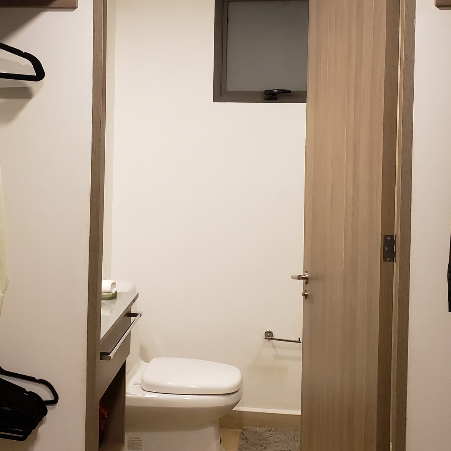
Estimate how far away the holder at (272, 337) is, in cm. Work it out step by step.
Endpoints: (263, 333), (301, 342)
Physical span ~ 20.3 cm
Span in pixels = sqrt((301 - 263)**2 + (342 - 333)**2) = 39 px
Focal length ~ 660 px
Depth = focal length * physical span / span in pixels = 660 * 20.3 / 39 = 343.5 cm
